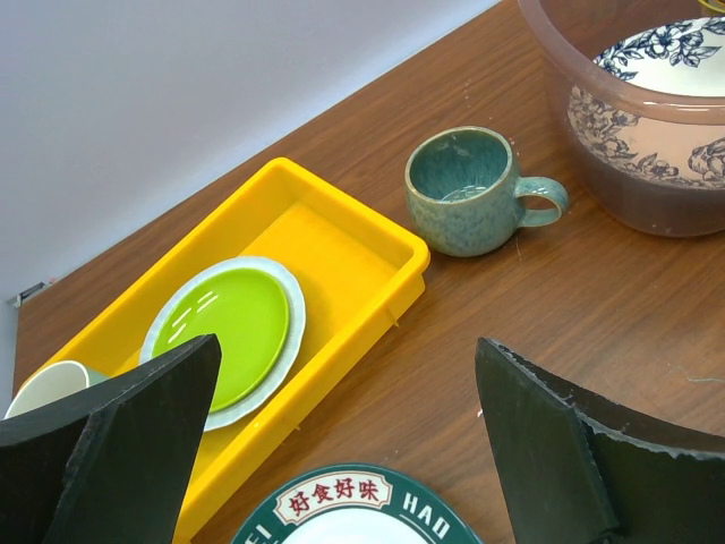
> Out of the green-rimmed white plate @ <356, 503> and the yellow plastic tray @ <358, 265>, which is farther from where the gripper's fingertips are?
the yellow plastic tray
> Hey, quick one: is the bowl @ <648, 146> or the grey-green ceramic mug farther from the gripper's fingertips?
the grey-green ceramic mug
